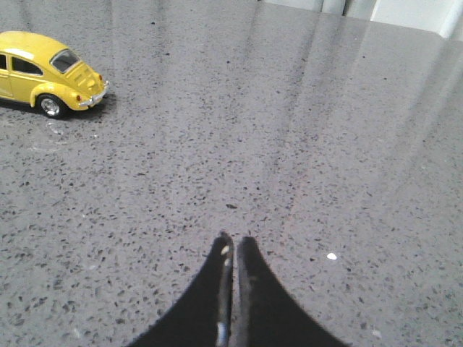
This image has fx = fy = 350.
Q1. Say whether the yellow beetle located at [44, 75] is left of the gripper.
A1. Yes

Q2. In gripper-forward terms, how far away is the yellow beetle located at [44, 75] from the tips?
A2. 14.7 cm

